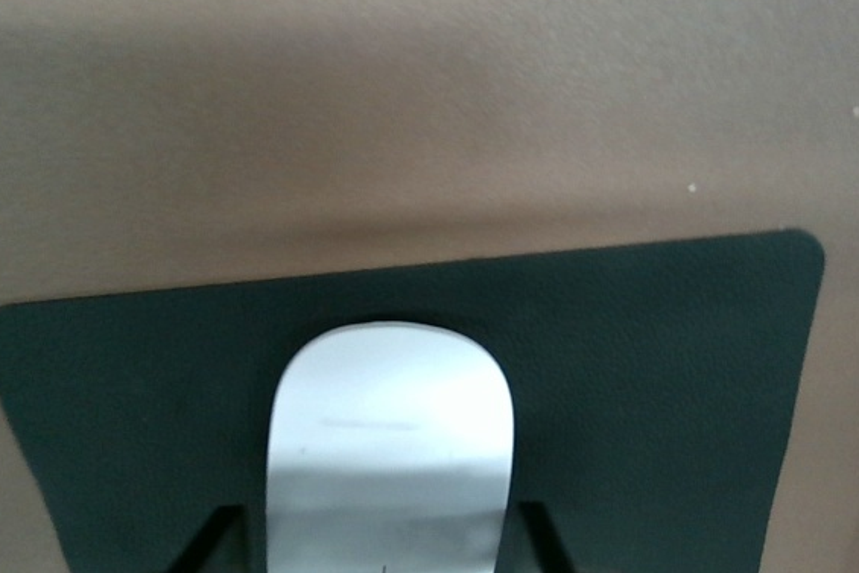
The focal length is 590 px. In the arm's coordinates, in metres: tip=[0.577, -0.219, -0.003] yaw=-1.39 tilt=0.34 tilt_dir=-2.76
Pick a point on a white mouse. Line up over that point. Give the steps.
White mouse: pixel (389, 479)
Going straight down, the gripper lands at: (382, 525)
Error right in the image ≈ 0.004 m
Error up in the image ≈ 0.025 m
Image right, in the arm's axes = (cos(yaw), sin(yaw)) = (cos(-1.39), sin(-1.39)) = (0.180, -0.984)
Image up, in the arm's axes = (-sin(yaw), cos(yaw)) = (0.984, 0.180)
Move = error right × image right + error up × image up = 0.004 × (0.180, -0.984) + 0.025 × (0.984, 0.180) = (0.025, 0.001) m
Target = tip + move = (0.577, -0.219) + (0.025, 0.001) = (0.602, -0.218) m
Distance to move = √(0.025² + 0.001²) = 0.025 m
Lined up already (within 0.02 m)? 0.025 ≥ 0.02, so no
